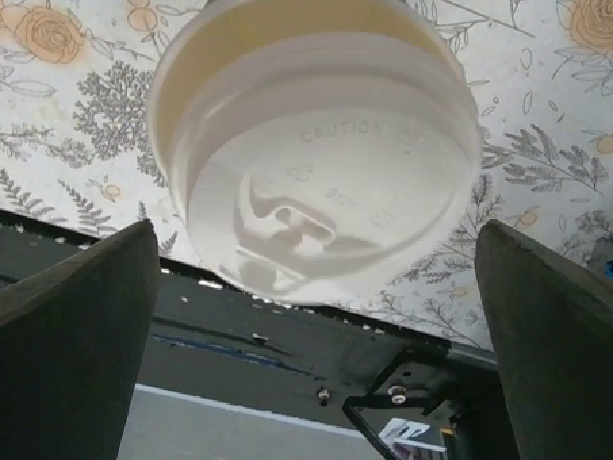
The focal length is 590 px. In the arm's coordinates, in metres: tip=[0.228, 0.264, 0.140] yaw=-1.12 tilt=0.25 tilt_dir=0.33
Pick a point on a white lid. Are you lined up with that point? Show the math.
White lid: pixel (328, 146)
Going straight down, the gripper lands at: (316, 222)
Gap right in the picture: about 0.002 m
Gap up in the picture: about 0.023 m
Picture right, in the arm's axes = (cos(yaw), sin(yaw)) = (cos(-1.12), sin(-1.12)) = (0.436, -0.900)
Picture up, in the arm's axes = (-sin(yaw), cos(yaw)) = (0.900, 0.436)
Move = gap right * picture right + gap up * picture up = 0.002 * (0.436, -0.900) + 0.023 * (0.900, 0.436) = (0.022, 0.008) m
Goal = tip + move = (0.228, 0.264) + (0.022, 0.008) = (0.250, 0.272) m
Distance to move = sqrt(0.022^2 + 0.008^2) = 0.023 m
Lined up (within 0.02 m)? 0.023 >= 0.02, so no
